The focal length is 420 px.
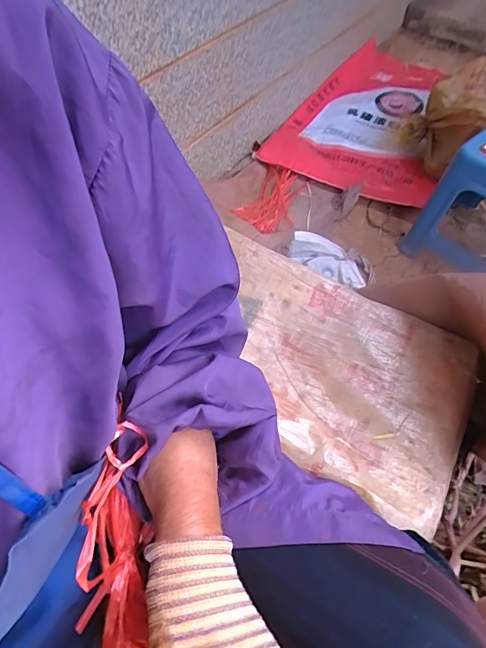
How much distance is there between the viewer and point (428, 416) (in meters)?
0.58

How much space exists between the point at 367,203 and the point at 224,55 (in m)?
0.52

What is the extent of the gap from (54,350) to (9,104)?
0.387ft

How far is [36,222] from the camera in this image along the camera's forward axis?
19.2cm

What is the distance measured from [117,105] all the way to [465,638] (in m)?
0.36

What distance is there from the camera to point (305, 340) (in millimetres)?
665

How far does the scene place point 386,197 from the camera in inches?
44.75

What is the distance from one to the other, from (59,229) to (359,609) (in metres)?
0.28

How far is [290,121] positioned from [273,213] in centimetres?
40.8

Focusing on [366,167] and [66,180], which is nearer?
[66,180]

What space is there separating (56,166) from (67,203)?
0.053ft

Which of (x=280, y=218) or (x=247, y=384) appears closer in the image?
(x=247, y=384)

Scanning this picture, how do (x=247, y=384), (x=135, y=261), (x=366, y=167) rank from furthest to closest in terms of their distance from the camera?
1. (x=366, y=167)
2. (x=247, y=384)
3. (x=135, y=261)

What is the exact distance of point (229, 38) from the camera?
0.96 metres

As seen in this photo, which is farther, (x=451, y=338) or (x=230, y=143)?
(x=230, y=143)

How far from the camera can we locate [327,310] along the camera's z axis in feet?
2.26

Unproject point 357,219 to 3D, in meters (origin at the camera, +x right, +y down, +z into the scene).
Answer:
(0.309, -0.281, 1.131)

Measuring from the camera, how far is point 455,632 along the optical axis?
24.8 centimetres

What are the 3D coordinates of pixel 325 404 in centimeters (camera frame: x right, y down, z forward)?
(12.0, 11.6, 60.5)

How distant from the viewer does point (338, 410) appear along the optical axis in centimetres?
59.7

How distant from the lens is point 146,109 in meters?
0.22

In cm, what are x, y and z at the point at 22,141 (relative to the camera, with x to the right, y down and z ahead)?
(-9.0, -7.5, 17.2)

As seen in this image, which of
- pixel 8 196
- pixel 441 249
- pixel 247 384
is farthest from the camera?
pixel 441 249
